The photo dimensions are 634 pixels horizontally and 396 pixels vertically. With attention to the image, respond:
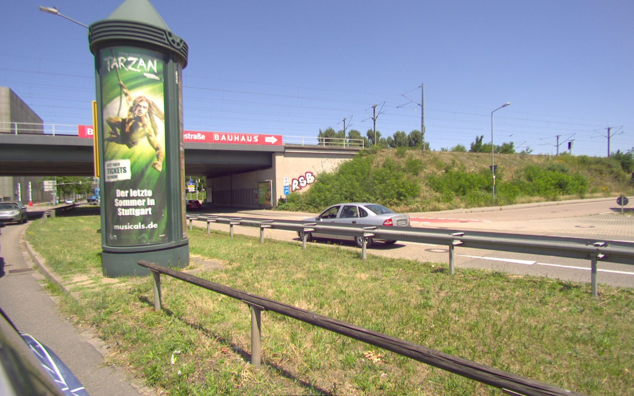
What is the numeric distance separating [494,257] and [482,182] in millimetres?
30805

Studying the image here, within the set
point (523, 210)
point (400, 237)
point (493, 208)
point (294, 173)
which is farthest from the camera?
point (294, 173)

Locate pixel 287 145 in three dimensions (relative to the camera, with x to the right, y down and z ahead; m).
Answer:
(-2.65, -5.52, 36.08)

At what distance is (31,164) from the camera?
29.6 meters

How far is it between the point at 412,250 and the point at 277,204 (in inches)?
1024

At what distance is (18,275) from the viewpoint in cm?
689

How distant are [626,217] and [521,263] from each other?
710 inches

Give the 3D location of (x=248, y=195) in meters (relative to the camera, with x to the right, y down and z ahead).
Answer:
(-8.07, -0.18, 41.95)

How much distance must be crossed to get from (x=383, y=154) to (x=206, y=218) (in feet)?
90.6

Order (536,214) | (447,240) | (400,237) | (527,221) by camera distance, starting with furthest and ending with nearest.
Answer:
(536,214)
(527,221)
(400,237)
(447,240)

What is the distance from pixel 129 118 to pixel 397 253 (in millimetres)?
7142

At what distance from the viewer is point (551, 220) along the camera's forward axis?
19.2 m

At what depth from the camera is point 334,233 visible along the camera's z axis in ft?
28.1

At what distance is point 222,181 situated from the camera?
5154 cm

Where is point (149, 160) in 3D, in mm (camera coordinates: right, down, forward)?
(-2875, -619, 5833)

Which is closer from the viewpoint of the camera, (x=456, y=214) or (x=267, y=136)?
(x=456, y=214)

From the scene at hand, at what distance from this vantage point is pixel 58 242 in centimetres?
1098

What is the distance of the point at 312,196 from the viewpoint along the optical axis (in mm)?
31636

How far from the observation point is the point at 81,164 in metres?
30.9

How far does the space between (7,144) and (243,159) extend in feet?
62.7

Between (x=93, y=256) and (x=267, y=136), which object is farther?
(x=267, y=136)

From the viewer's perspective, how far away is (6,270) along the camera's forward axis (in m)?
7.56

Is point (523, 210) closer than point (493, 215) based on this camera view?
No
